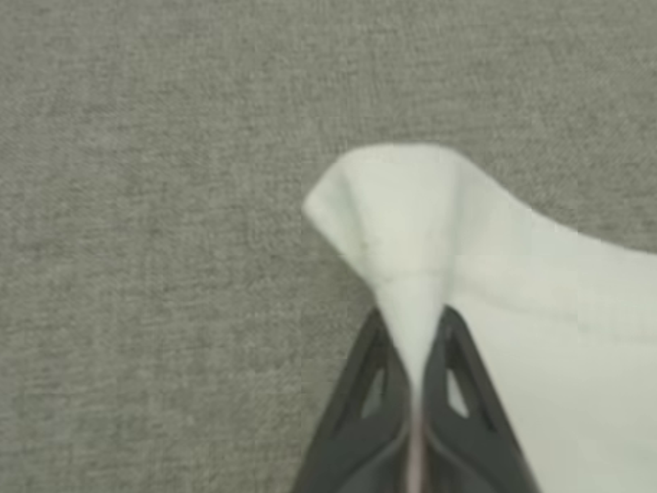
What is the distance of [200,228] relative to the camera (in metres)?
0.13

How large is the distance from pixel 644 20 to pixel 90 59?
0.398 feet

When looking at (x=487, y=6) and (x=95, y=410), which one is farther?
(x=487, y=6)

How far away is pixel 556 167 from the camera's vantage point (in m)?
0.13

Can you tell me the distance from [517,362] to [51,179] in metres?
0.09

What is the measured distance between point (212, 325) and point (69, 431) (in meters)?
0.03

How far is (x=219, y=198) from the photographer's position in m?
0.13

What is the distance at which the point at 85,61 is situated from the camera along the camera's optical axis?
0.16 m

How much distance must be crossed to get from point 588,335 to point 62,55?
0.12 meters

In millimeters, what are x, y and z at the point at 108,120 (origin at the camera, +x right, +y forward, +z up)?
(-43, 145, 25)

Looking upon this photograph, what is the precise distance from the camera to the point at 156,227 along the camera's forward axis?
0.13 metres

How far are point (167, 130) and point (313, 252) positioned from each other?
4.1 centimetres

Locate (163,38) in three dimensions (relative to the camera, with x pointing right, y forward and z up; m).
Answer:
(-0.035, 0.159, 0.045)

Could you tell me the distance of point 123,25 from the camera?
0.536 ft

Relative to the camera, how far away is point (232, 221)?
12.8cm

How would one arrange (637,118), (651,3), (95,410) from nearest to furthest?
(95,410) → (637,118) → (651,3)

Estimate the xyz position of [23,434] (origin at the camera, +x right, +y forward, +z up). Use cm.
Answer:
(-4.6, 10.9, -2.9)

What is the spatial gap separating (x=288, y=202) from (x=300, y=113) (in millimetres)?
22

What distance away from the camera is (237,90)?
0.15 metres

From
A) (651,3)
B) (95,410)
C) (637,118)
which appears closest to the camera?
(95,410)

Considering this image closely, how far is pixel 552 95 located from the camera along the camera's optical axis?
5.58 inches

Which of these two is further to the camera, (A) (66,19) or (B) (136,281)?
(A) (66,19)

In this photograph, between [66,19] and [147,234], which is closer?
[147,234]
